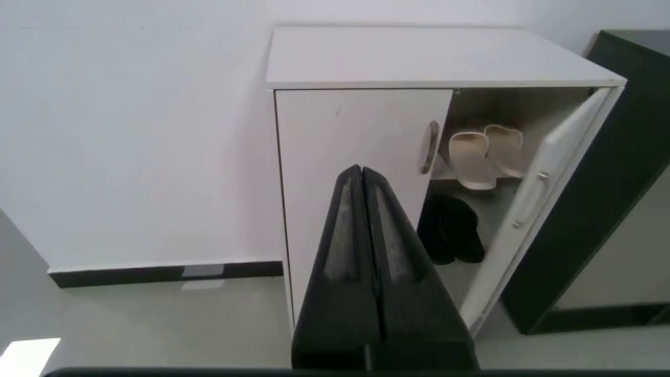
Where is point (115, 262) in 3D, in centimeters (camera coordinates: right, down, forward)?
(-75.7, 24.4, 115.3)

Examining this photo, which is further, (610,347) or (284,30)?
(610,347)

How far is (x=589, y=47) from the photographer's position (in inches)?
33.38

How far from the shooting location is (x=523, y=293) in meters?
1.12

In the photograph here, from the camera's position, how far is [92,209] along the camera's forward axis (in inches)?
39.12

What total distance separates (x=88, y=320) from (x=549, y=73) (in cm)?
145.2

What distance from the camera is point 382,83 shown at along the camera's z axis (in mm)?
483

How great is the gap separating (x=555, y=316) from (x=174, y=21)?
4.548 feet

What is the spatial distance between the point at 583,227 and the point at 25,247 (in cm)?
193.4

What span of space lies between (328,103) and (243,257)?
0.88m

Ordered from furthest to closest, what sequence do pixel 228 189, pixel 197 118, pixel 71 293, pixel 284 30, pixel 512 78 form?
1. pixel 71 293
2. pixel 228 189
3. pixel 197 118
4. pixel 284 30
5. pixel 512 78

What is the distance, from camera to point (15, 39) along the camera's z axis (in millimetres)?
683

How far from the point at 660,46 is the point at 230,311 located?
1375 millimetres

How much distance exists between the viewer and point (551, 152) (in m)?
0.63

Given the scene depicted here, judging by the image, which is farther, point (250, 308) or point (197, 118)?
point (250, 308)

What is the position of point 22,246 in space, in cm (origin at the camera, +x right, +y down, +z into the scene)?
(-123.7, 21.8, 131.3)

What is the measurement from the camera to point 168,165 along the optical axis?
92.7cm

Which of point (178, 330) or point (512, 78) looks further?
point (178, 330)

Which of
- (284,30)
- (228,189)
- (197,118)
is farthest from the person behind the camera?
(228,189)

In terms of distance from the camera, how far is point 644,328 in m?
1.23

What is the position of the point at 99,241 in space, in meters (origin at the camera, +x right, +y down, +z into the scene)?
(-0.762, 0.161, 1.082)

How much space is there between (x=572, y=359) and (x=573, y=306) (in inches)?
9.00

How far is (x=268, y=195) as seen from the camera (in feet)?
3.41
